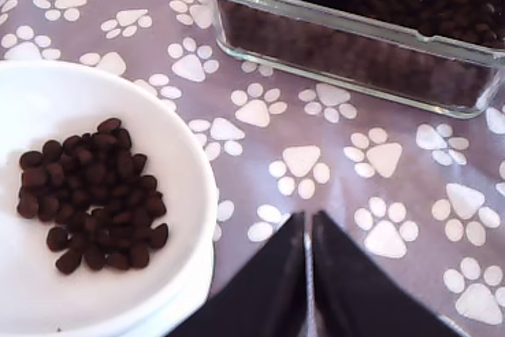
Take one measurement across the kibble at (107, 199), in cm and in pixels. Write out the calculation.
Physical size: about 4.8 cm
Opposite edges: (46, 222), (156, 182)
Apparent size = sqrt((156 - 46)^2 + (222 - 182)^2) = 117 px
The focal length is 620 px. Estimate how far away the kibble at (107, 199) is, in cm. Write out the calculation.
Distance = focal length * physical size / apparent size = 620 * 4.8 / 117 = 25.4 cm
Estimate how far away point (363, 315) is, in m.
0.088
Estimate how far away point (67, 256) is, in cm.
25.0
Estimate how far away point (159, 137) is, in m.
0.280
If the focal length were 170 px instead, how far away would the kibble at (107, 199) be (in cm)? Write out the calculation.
Distance = focal length * physical size / apparent size = 170 * 4.8 / 117 = 7.0 cm
